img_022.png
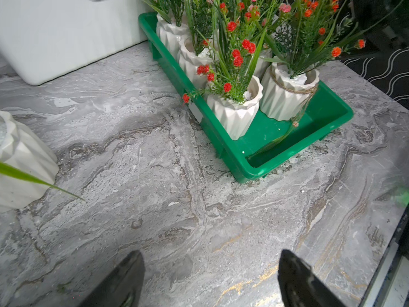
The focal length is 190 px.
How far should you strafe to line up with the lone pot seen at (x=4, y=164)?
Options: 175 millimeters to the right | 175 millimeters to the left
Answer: 175 millimeters to the left
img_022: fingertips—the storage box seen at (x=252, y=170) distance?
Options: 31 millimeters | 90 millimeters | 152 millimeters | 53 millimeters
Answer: 152 millimeters
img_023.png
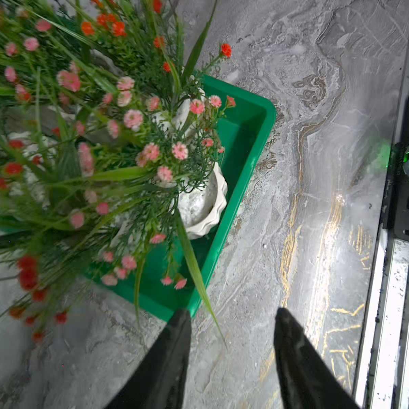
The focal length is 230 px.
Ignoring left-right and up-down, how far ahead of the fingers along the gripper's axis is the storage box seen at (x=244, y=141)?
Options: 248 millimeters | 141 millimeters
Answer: 248 millimeters
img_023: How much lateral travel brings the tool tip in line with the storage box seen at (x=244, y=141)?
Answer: 14 millimeters to the right
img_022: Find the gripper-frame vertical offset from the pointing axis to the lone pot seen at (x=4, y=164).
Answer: 12 millimeters up
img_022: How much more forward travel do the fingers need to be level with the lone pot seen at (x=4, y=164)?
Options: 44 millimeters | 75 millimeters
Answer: 75 millimeters
